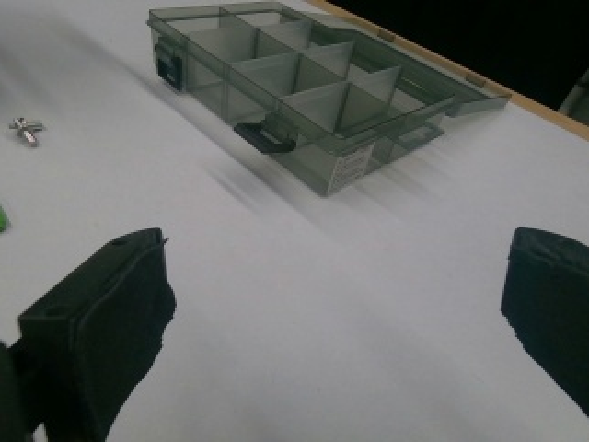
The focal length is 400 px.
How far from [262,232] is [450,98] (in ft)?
0.550

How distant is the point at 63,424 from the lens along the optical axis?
0.204ft

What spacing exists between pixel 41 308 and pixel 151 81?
279 mm

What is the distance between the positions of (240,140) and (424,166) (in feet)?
0.429

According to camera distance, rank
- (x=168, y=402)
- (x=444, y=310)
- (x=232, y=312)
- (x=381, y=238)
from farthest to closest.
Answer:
(x=381, y=238) → (x=444, y=310) → (x=232, y=312) → (x=168, y=402)

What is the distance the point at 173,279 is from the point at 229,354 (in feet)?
0.145

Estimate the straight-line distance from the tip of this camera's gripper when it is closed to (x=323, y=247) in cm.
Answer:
9.7

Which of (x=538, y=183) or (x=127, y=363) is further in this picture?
(x=538, y=183)

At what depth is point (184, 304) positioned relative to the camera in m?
0.171

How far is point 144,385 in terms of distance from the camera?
0.470 ft

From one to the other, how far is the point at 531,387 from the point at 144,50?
36.0 cm

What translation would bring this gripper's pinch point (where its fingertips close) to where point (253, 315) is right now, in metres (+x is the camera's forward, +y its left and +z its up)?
(0.060, 0.028, -0.034)

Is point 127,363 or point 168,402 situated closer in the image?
point 127,363

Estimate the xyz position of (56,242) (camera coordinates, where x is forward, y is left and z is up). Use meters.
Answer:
(0.183, 0.108, -0.010)

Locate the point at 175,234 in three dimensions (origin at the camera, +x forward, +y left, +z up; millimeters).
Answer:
(199, 58, -7)

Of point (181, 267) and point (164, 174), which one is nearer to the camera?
point (181, 267)

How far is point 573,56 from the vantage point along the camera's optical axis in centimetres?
138.7

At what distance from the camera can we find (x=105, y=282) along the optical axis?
6.9 centimetres

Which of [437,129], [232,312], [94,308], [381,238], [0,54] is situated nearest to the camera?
[94,308]

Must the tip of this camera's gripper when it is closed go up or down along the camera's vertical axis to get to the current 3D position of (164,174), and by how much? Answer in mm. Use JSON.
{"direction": "up", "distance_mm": 33}

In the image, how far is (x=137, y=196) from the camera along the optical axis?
0.699 feet

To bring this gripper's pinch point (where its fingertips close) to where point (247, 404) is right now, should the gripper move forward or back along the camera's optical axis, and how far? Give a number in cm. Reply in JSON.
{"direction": "forward", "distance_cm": 3.3}

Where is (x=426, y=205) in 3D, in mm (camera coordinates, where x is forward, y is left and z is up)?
(252, -83, 10)

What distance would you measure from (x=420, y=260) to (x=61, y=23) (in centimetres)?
36.3

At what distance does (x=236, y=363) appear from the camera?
155 millimetres

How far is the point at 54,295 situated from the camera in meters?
0.065

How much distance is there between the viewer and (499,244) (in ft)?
0.776
